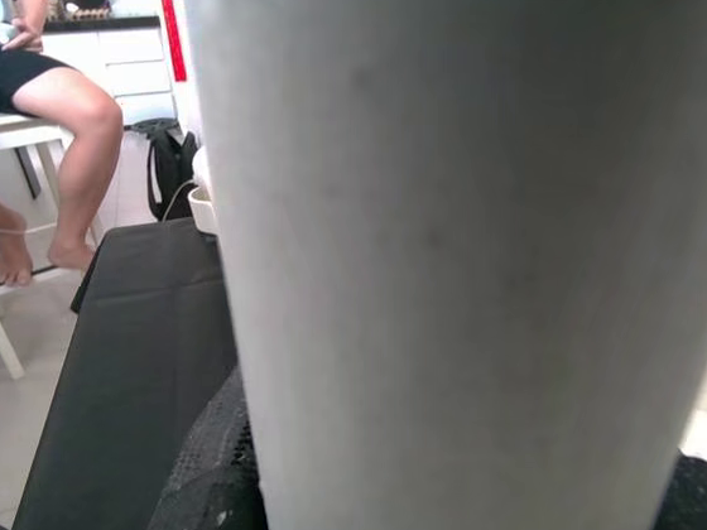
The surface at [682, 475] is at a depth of 6.5 centimeters.
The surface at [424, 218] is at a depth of 4.3 centimeters.
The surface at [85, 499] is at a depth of 29.9 centimeters.
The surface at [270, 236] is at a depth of 4.9 centimeters.
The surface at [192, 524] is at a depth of 6.0 centimeters.
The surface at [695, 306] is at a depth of 4.8 centimeters.
